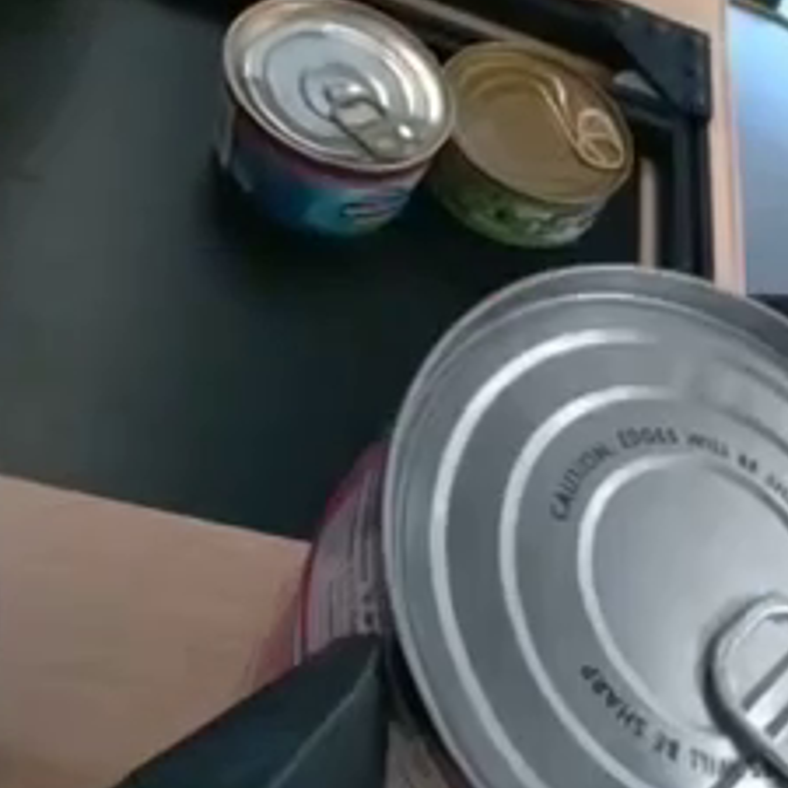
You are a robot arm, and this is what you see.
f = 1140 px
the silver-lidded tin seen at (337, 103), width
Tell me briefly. Around 8.4 cm across.
